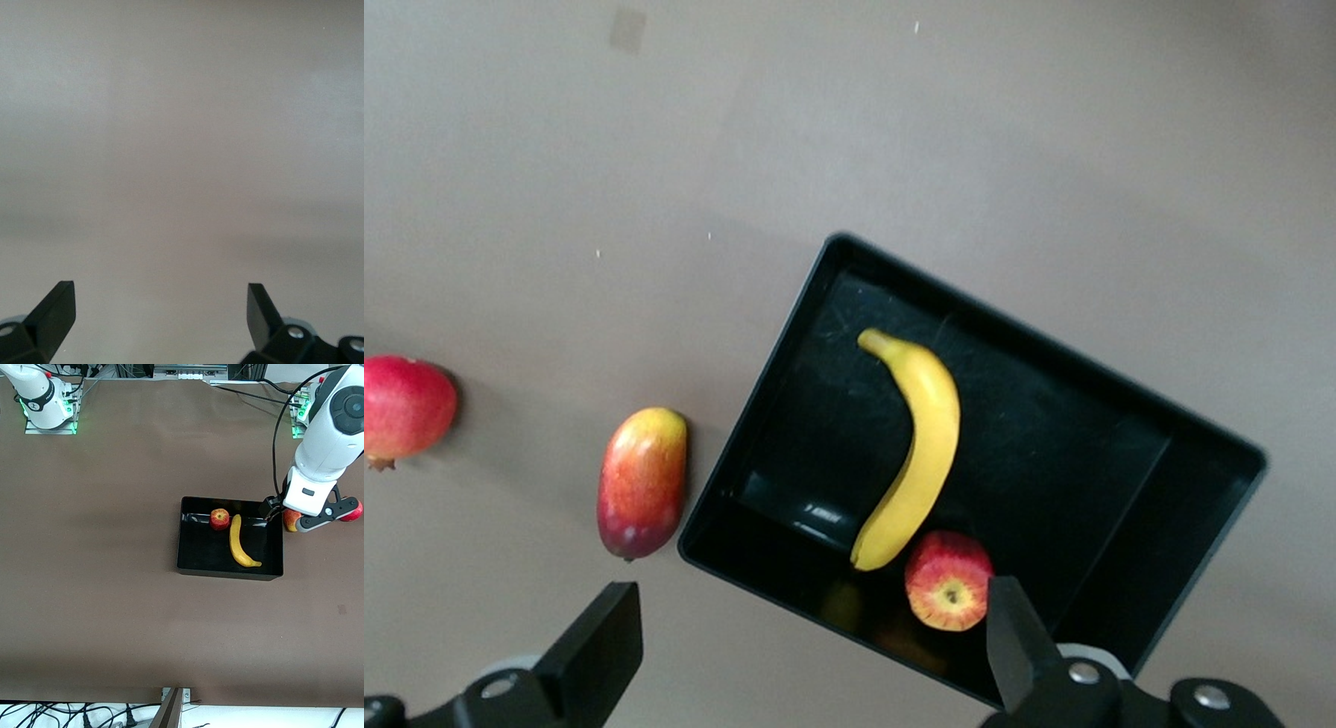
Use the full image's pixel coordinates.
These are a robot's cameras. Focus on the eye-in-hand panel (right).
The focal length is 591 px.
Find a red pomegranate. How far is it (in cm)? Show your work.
Pixel: (402, 407)
Opposite edges: (411, 359), (411, 455)
Size in the image = 455 - 359 = 96 px
Real size ≈ 7.1 cm
Distance from the camera = focal length · real size / size in the image = 591 · 7.1 / 96 = 43.7 cm
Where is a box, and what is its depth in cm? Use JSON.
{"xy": [1078, 456], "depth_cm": 47.8}
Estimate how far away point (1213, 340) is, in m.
0.461
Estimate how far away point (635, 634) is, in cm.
14.8
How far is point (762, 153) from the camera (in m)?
0.446
